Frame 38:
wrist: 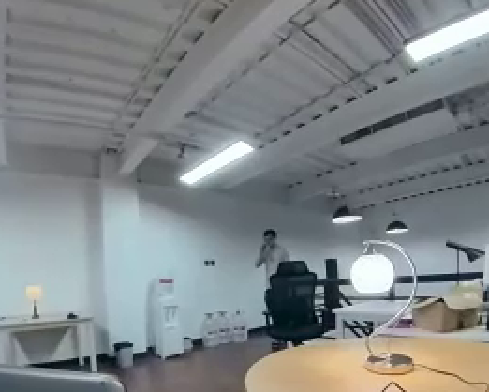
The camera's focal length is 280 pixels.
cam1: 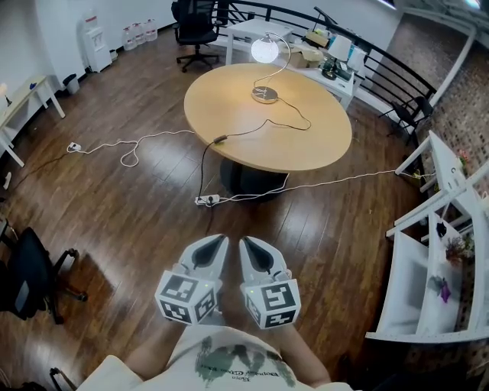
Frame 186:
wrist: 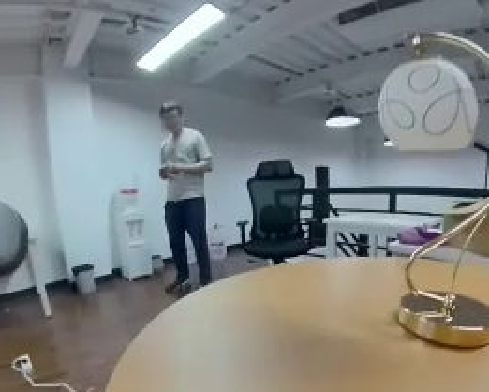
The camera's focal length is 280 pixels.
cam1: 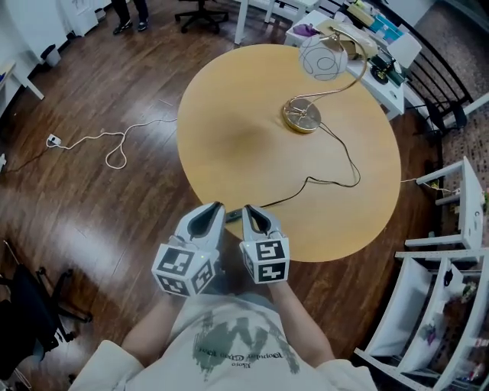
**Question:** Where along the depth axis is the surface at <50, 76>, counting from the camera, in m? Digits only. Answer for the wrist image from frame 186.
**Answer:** 2.81

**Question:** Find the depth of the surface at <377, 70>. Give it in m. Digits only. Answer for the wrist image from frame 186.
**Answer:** 4.16

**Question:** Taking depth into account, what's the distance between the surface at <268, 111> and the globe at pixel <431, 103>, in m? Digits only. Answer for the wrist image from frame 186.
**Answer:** 5.12

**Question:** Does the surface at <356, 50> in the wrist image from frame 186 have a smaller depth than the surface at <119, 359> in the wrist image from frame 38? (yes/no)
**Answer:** no

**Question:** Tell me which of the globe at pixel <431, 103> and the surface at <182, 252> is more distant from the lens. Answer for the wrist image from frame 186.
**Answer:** surface at <182, 252>

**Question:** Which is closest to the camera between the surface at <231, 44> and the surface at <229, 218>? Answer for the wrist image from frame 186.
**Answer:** surface at <231, 44>

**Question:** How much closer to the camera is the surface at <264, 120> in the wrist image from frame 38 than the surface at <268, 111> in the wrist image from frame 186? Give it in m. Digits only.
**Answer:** 1.49

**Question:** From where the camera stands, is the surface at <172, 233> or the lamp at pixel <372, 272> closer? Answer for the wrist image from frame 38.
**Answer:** lamp at pixel <372, 272>

